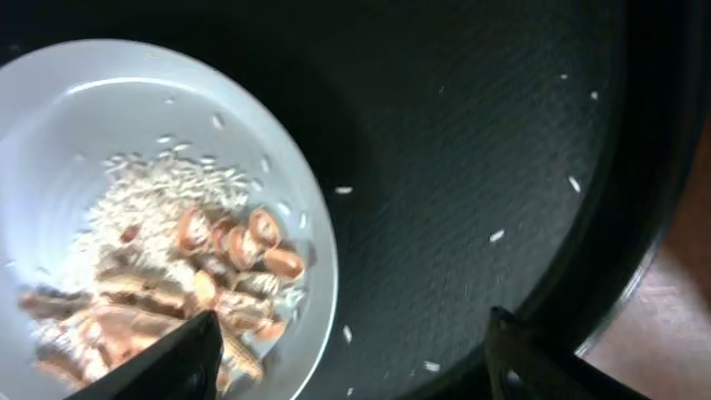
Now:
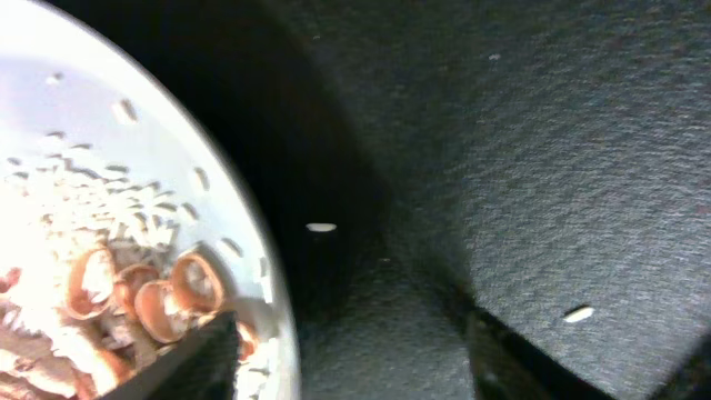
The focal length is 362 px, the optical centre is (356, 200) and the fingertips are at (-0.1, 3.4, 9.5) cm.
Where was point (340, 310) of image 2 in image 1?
[354, 244]
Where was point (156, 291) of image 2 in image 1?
[238, 235]
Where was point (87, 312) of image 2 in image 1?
[192, 249]
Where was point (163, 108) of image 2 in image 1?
[249, 118]
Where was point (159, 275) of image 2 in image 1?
[237, 225]
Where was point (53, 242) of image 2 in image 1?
[165, 206]
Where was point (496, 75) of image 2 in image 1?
[444, 99]
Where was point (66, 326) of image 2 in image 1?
[176, 259]
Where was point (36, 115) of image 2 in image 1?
[155, 124]
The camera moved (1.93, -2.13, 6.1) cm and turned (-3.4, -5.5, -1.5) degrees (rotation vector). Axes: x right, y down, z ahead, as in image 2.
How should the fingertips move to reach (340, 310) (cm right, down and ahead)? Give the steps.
Match in image 1: (354, 244)
Lens distortion: small
Corrected for the turn = (354, 244) rotated by (3.4, 5.5, 1.5) degrees = (388, 223)
Shift in y = 223 − 310 = -87 px
Pixels from centre = 223 − 200 = 23 px
Depth = (focal length × move down − pixels from centre × move ahead) / shift = (362 × (-2.13) − 23 × 6.1) / (-87) = (-771.06 − 140.3) / (-87) = -911.36 / (-87) = 10.5 cm
Right of the camera = (x − centre x) × depth / focal length = (340 − 356) × 10.5 / 362 = -0.5 cm
Down from the camera = (y − centre y) × depth / focal length = (310 − 200) × 10.5 / 362 = 3.2 cm
From the fingertips = (right, down, depth) − fingertips = (-0.5, 3.2, 10.5) − (-0.1, 3.4, 9.5) = (-0.4, -0.2, 1.0) cm
Between the fingers? maybe
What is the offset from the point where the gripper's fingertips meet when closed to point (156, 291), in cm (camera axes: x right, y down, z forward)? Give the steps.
Match in image 1: (238, 235)
Lens distortion: small
Corrected for the turn = (238, 235) rotated by (3.4, 5.5, 1.5) degrees = (275, 210)
Shift in x = 275 − 156 = 119 px
Pixels from centre = 275 − 356 = -81 px
Depth = (focal length × move right − pixels from centre × move ahead) / shift = (362 × 1.93 − (-81) × 6.1) / 119 = (698.66 − (-494.1)) / 119 = 1192.76 / 119 = 10.0 cm
Right of the camera = (x − centre x) × depth / focal length = (156 − 356) × 10.0 / 362 = -5.5 cm
Down from the camera = (y − centre y) × depth / focal length = (291 − 200) × 10.0 / 362 = 2.5 cm
From the fingertips = (right, down, depth) − fingertips = (-5.5, 2.5, 10.0) − (-0.1, 3.4, 9.5) = (-5.4, -0.9, 0.5) cm
Between the fingers? no
